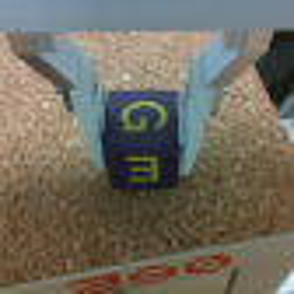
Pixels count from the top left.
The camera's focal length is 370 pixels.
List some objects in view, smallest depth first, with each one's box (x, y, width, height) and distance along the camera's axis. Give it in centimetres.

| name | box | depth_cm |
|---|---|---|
| white board | [0, 234, 294, 60] | 20.2 |
| black object | [256, 32, 38, 76] | 99.7 |

